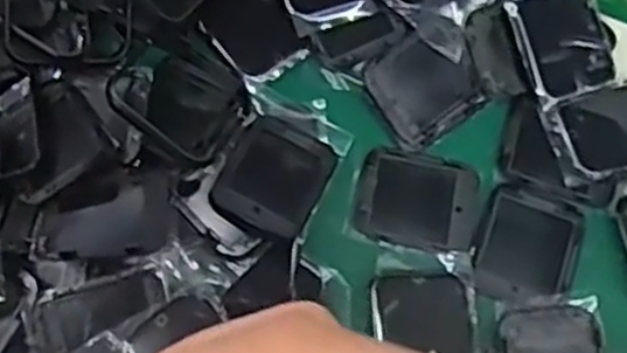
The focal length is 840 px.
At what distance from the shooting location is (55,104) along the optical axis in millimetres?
277

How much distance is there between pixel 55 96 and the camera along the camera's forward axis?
0.278 metres

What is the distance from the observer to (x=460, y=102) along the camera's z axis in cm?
30.1

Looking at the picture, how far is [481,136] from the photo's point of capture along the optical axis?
12.00 inches

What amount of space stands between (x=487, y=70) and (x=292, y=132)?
72 millimetres

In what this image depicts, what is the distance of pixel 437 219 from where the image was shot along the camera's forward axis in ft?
0.967

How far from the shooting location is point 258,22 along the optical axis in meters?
0.304

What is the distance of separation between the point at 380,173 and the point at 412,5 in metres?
0.059

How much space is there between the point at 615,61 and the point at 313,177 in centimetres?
11.9

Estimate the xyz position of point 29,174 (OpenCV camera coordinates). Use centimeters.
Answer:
(-9.1, 0.0, 26.2)

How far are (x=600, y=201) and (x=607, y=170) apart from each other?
0.036ft

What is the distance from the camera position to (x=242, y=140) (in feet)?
0.944

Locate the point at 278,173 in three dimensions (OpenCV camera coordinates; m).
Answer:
(-0.012, -0.001, 0.287)

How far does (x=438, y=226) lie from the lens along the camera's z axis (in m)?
0.294

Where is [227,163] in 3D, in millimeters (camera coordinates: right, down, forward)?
(-29, -5, 282)

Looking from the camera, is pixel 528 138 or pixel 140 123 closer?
pixel 140 123

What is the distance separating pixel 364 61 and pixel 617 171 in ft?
0.307

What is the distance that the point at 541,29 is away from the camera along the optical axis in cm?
29.7

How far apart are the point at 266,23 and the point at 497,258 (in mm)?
115
